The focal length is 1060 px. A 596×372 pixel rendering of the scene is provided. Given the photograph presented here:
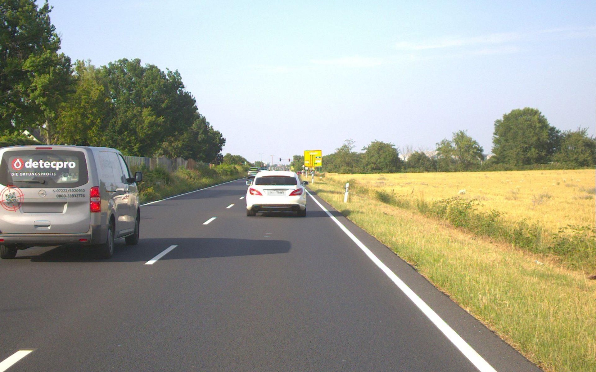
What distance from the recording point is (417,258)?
1753 centimetres

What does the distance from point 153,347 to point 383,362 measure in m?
2.04

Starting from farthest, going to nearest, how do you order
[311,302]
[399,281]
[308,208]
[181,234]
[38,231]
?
[308,208]
[181,234]
[38,231]
[399,281]
[311,302]

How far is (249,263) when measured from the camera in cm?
1673

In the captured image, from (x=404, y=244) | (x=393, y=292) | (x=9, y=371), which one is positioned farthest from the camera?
(x=404, y=244)

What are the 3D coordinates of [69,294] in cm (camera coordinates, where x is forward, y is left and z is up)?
(1272, 270, -133)

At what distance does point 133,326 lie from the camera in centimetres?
1037

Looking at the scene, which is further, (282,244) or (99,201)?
(282,244)

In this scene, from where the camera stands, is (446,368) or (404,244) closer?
(446,368)

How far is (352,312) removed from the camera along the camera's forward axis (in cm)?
1146

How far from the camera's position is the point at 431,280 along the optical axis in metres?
14.6

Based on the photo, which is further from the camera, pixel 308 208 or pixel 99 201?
pixel 308 208

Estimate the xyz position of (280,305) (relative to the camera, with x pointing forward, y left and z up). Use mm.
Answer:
(12100, 174, -1395)

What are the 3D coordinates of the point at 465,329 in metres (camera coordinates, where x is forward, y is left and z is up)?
(10.20, -1.63, -1.41)

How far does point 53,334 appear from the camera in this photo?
9.78 metres

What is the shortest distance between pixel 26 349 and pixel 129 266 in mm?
7428

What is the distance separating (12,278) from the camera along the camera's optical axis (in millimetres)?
15054

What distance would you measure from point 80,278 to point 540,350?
7.85 metres

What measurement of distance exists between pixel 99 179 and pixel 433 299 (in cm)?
599

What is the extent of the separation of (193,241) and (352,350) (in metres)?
13.2

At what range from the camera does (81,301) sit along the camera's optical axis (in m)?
12.2

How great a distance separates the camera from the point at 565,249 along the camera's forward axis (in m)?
25.6

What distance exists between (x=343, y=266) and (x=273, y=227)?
418 inches
